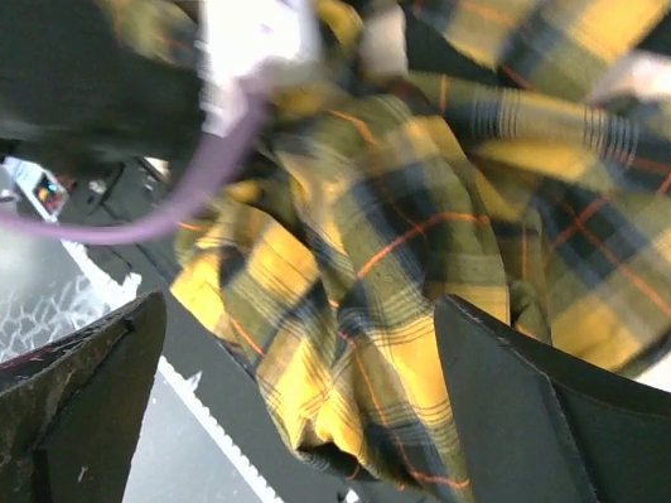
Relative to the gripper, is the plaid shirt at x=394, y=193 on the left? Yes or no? no
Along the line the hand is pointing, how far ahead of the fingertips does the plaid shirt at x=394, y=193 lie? ~10.2 cm
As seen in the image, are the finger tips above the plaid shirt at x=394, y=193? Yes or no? no
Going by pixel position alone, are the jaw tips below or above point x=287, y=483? above
